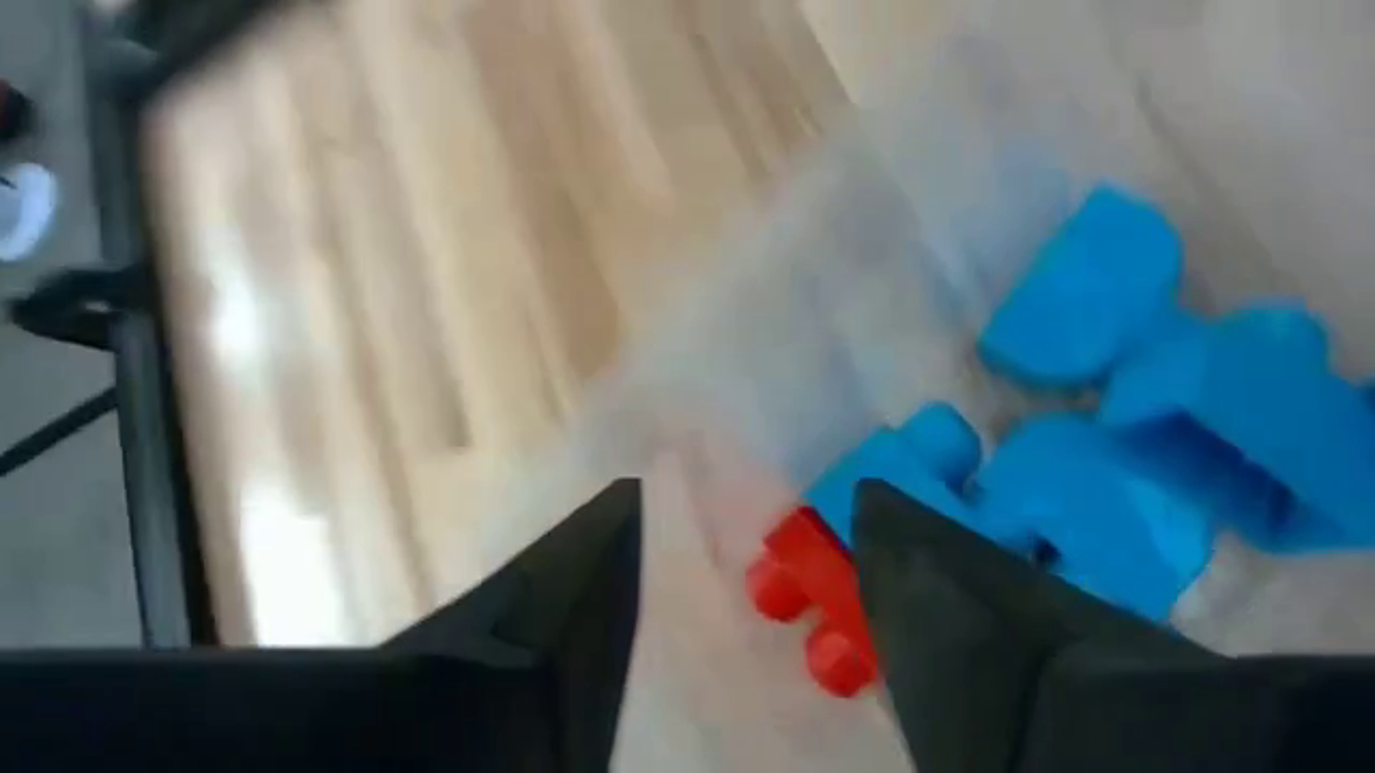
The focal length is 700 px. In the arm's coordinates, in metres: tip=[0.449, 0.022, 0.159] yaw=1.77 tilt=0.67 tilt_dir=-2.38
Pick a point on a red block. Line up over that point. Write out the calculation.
Red block: at (808, 550)
Where the gripper would land: (893, 525)
Gap right in the image ~ -0.020 m
Gap up in the image ~ -0.008 m
Image right, in the arm's axes = (cos(yaw), sin(yaw)) = (cos(1.77), sin(1.77)) = (-0.198, 0.980)
Image up, in the arm's axes = (-sin(yaw), cos(yaw)) = (-0.980, -0.198)
Move = gap right * image right + gap up * image up = -0.020 * (-0.198, 0.980) + (-0.008) * (-0.980, -0.198) = (0.012, -0.018) m
Target = tip + move = (0.449, 0.022) + (0.012, -0.018) = (0.461, 0.004) m
Distance to move = sqrt(0.012**2 + (-0.018)**2) = 0.022 m
Lined up before moving (within 0.02 m)? 0.022 >= 0.02, so no
